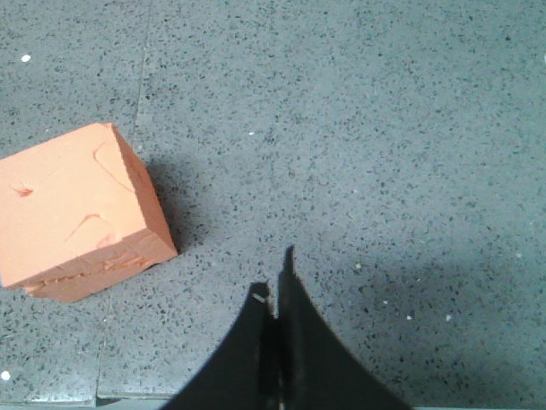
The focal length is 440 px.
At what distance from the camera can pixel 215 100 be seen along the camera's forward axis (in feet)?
0.92

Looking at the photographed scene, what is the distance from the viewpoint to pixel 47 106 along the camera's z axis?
28.2cm

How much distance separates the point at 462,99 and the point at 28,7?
0.985 ft

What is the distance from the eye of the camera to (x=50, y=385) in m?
0.23

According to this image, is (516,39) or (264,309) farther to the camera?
(516,39)

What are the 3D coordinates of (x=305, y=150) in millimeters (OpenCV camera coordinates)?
(20, -33, 267)

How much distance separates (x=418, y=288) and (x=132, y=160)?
0.17 meters

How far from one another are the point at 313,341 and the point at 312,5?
0.27 meters

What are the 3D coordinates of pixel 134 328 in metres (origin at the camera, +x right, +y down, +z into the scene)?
(-0.073, 0.065, 0.236)

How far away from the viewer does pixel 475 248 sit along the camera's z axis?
24.5 centimetres

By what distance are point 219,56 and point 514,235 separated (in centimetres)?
20.8

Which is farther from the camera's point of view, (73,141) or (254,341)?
(73,141)

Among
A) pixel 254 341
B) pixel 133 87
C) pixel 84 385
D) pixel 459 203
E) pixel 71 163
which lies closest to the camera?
pixel 254 341

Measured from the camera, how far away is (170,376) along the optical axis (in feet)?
0.75

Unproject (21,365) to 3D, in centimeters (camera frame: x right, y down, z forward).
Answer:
(-13.0, 8.3, 23.1)

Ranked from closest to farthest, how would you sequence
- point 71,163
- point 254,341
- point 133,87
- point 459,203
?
1. point 254,341
2. point 71,163
3. point 459,203
4. point 133,87

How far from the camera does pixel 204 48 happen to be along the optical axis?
0.29 m

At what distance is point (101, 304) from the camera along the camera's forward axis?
0.789 ft

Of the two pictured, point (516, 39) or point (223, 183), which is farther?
point (516, 39)

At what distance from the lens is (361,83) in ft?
0.92

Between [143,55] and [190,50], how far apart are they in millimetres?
31

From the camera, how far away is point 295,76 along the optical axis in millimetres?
284

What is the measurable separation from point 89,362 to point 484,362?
201 millimetres
